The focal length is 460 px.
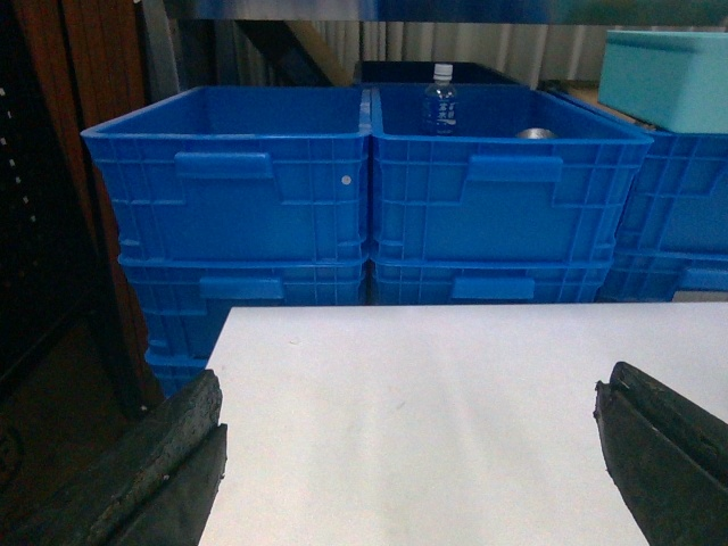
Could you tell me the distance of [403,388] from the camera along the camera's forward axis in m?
0.463

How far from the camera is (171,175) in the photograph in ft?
1.668

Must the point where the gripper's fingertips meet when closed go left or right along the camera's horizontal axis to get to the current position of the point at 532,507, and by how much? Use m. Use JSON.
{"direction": "right", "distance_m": 0.111}

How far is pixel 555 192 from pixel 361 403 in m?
0.328

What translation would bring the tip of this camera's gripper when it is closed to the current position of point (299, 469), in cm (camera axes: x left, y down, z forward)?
(7.1, 13.1, 27.7)

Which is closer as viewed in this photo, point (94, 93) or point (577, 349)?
point (577, 349)

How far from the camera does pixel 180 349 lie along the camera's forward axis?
25.01 inches

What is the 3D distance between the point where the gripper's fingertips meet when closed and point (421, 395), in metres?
0.368

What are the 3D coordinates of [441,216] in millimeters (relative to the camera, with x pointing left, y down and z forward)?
(-80, -80, 552)

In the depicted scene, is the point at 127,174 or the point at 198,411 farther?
the point at 127,174

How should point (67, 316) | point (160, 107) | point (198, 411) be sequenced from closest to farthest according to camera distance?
point (198, 411), point (160, 107), point (67, 316)

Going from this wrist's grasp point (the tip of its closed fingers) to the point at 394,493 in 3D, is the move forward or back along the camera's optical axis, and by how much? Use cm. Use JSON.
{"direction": "forward", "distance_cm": 25.8}

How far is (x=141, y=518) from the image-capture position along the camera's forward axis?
0.247ft

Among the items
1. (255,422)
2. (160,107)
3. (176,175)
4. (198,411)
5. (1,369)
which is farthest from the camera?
(1,369)

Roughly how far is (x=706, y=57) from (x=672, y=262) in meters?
0.253

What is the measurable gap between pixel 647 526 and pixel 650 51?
65.5 cm

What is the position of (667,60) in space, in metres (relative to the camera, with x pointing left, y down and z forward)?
(-0.342, -0.261, 0.537)

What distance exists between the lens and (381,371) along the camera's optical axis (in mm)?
485

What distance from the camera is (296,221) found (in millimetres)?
543

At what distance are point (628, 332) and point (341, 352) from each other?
341 mm

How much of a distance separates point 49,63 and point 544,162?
856 mm

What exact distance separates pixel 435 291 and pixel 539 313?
0.134m

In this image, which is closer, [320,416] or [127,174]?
[320,416]

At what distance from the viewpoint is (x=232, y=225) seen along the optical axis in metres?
0.543

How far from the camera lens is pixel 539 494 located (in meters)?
0.359

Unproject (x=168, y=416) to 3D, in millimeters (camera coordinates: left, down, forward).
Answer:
(37, 24, 83)

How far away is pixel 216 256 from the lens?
1.849 feet
